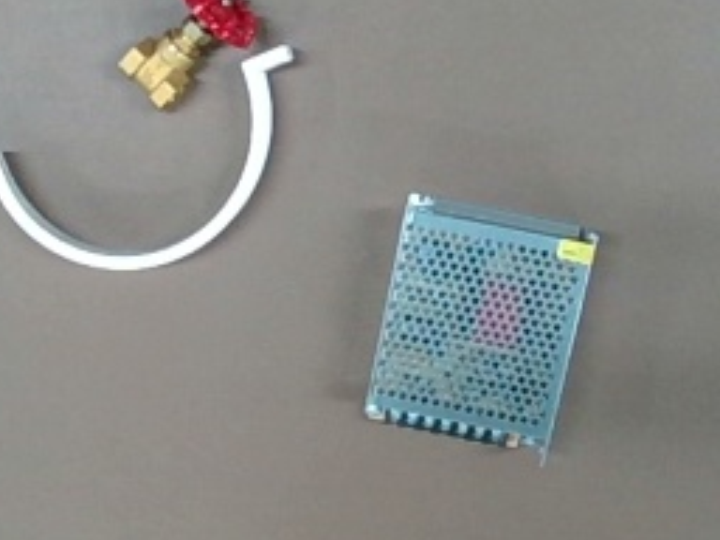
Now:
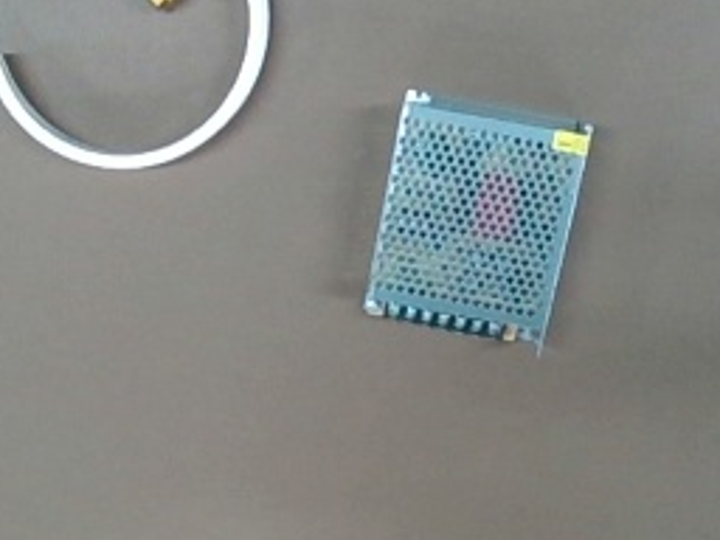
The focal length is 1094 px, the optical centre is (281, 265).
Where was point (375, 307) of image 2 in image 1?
[376, 412]
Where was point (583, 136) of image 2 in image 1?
[588, 244]
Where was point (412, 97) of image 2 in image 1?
[414, 201]
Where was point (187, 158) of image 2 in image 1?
[187, 260]
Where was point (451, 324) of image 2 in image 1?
[453, 431]
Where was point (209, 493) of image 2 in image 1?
out of view
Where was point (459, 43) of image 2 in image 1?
[463, 148]
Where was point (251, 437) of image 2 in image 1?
out of view
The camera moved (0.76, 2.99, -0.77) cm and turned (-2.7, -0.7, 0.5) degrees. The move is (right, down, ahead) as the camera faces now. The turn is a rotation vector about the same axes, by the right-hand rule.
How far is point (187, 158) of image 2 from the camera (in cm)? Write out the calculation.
In image 1: (187, 260)
Lens distortion: small
Corrected for the turn = (187, 260) rotated by (2.7, 0.7, -0.5) degrees = (200, 209)
Shift in y = 209 - 158 = 51 px
Pixels from centre = 209 - 265 = -56 px
Depth = (focal length · move down - pixels from centre · move ahead) / shift = (1094 · 2.99 - (-56) · (-0.77)) / 51 = (3271.06 - 43.12) / 51 = 3227.94 / 51 = 63.3 cm
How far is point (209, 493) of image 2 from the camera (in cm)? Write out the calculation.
In image 1: out of view, so can't triangulate
Depth by eye ≈ 67.2 cm
